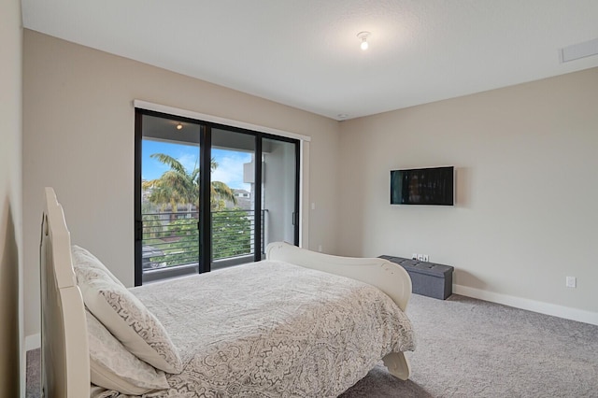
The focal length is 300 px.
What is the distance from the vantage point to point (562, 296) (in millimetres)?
3264

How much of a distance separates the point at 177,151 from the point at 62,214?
2.54 metres

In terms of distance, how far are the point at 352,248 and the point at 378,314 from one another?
10.6ft

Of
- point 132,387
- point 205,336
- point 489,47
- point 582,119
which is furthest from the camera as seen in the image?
point 582,119

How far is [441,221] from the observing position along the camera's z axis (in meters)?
4.14

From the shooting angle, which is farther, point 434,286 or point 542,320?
point 434,286

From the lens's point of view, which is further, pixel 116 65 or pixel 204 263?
pixel 204 263

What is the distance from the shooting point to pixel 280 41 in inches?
101

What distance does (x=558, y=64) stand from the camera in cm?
299

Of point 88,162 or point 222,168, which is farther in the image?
point 222,168

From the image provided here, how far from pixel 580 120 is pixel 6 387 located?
4.73 m

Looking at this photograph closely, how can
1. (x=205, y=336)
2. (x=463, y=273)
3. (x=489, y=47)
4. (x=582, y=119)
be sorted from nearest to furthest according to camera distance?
(x=205, y=336) < (x=489, y=47) < (x=582, y=119) < (x=463, y=273)

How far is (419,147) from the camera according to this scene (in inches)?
172

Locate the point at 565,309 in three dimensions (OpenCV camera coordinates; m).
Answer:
(2.89, 1.20, 3.24)

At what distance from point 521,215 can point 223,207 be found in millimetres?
3615

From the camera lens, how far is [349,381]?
66.6 inches

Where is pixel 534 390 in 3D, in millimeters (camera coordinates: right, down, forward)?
(1605, 1300, 2033)

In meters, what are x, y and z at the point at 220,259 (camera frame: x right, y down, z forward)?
(-1.03, 0.79, 3.91)

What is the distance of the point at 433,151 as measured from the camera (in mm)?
4230

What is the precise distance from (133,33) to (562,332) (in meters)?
4.78

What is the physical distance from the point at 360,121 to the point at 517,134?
2.24 metres

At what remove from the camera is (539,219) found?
11.1 ft

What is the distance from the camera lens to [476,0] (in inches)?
79.2
